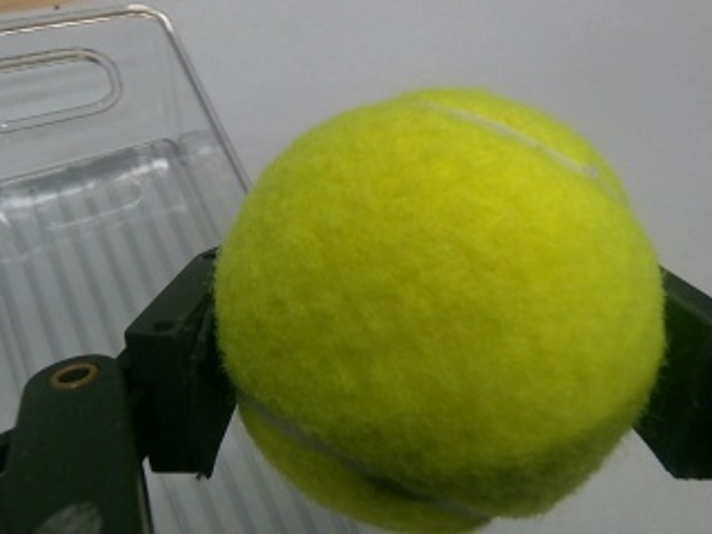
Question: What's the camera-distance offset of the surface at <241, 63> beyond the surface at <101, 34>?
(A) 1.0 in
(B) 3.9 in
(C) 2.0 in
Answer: B

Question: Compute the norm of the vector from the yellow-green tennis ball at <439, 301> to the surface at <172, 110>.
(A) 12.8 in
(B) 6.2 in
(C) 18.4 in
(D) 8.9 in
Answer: D

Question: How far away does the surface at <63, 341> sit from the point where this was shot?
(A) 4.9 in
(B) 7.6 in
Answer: B

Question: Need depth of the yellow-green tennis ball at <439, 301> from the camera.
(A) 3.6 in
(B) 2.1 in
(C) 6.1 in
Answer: B

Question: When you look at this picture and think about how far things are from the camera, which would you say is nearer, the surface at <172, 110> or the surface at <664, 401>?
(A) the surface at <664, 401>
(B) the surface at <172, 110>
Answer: A

